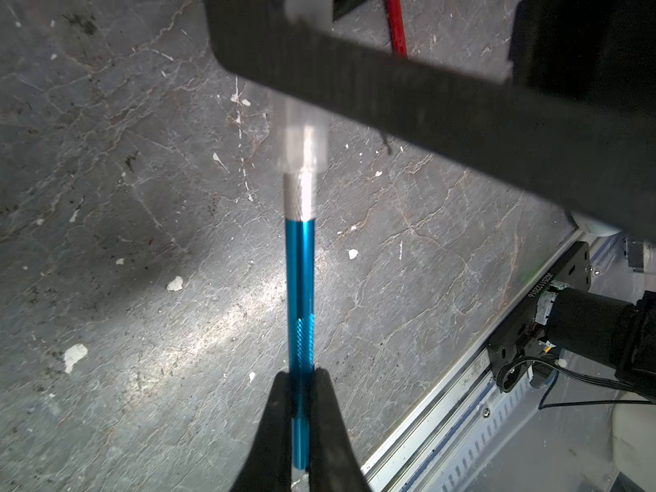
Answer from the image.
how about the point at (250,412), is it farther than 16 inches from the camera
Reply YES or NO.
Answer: NO
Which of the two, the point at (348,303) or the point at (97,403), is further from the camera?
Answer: The point at (348,303)
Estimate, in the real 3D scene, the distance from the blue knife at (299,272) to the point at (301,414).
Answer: 1.7 inches
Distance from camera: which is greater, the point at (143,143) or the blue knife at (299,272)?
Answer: The point at (143,143)
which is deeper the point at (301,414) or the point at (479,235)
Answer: The point at (479,235)
